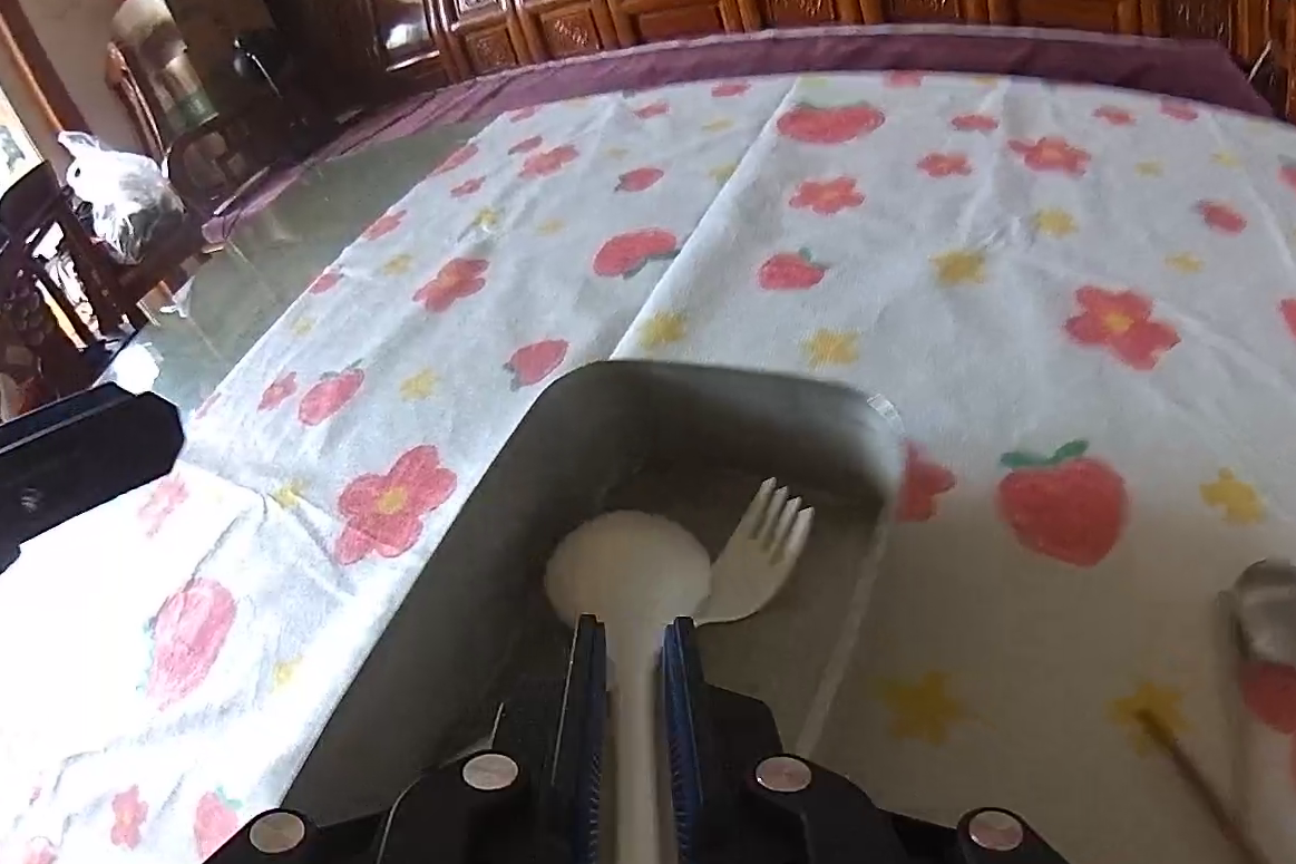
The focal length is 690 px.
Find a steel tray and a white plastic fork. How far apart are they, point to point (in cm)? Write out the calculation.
Steel tray: at (726, 384), depth ≈ 21.8 cm
White plastic fork: at (765, 540), depth ≈ 22.2 cm
Offset across the image ≈ 5.2 cm
Depth offset = 22.2 − 21.8 = 0.4 cm
Distance = √(offset across the image² + depth offset²) = √(5.2² + 0.4²) = 5.2 cm
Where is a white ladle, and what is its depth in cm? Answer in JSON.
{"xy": [631, 573], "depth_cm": 22.5}
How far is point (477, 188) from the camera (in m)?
0.535
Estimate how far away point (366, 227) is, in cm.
57.2
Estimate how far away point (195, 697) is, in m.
0.264
